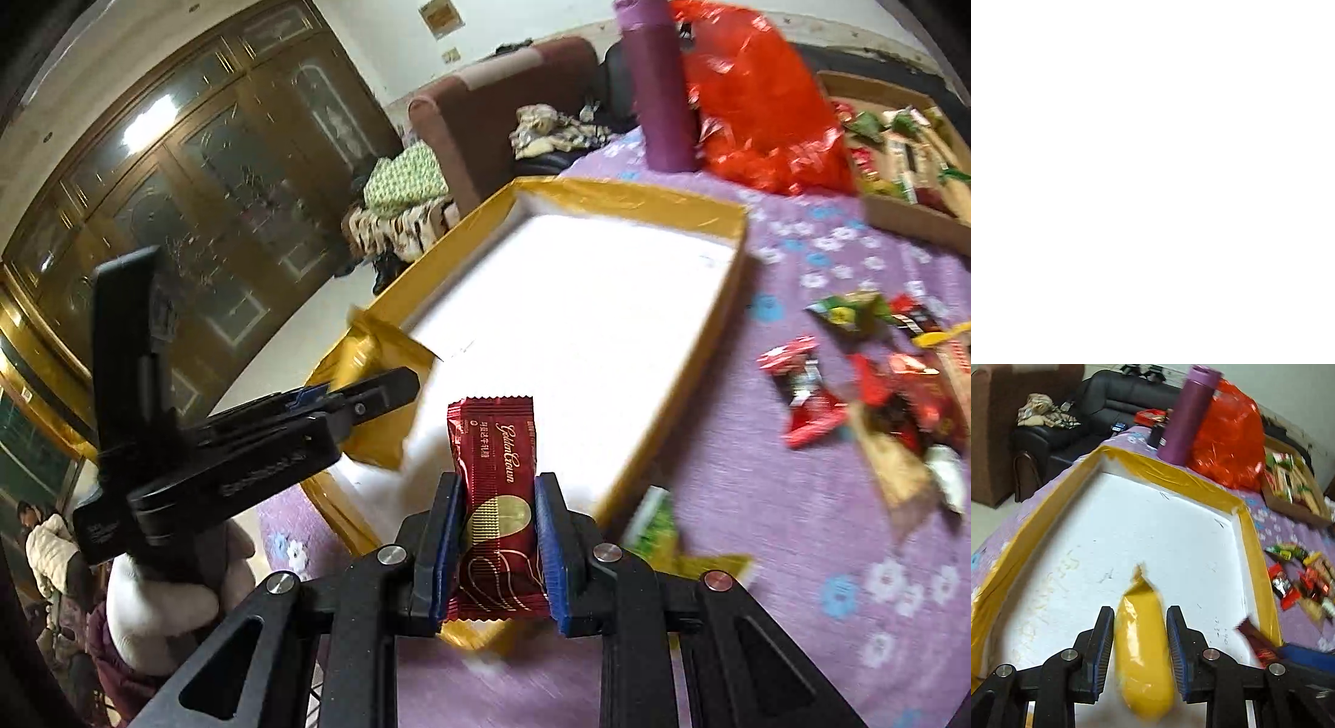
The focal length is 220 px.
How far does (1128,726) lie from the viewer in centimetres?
11.1

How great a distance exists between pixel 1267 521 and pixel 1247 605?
0.228 metres

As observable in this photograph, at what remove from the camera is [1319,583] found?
24.7 centimetres

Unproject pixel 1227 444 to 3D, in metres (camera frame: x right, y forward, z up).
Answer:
(0.149, 0.393, 0.202)

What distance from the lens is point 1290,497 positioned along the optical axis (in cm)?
41.4

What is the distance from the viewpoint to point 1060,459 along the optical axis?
0.996m

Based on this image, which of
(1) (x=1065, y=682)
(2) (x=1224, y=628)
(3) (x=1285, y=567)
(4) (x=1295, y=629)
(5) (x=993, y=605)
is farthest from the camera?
(3) (x=1285, y=567)

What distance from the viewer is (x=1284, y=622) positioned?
0.224 m

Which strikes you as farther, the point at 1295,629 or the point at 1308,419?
the point at 1308,419

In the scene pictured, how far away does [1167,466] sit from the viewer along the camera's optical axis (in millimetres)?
295

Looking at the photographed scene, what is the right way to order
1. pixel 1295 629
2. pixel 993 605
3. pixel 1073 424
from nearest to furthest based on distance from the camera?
pixel 993 605
pixel 1295 629
pixel 1073 424

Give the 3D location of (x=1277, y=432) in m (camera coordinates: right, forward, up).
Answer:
(0.923, 1.293, 0.836)

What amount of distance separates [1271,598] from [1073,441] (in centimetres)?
128.3

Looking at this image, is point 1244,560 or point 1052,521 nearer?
point 1052,521

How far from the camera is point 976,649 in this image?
85 millimetres

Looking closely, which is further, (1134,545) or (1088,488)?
(1088,488)

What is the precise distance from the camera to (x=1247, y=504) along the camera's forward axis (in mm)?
392

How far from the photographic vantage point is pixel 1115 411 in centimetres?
126.3

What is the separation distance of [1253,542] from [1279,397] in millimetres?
1693

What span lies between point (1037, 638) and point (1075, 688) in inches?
3.59

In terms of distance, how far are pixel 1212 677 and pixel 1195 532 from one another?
0.722 ft

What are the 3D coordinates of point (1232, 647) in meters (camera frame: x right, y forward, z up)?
(0.074, 0.178, -0.092)
